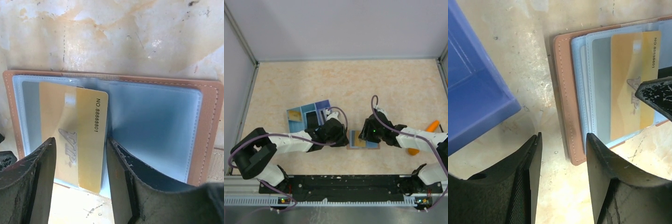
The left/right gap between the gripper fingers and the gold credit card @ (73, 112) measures 0.2 in left.
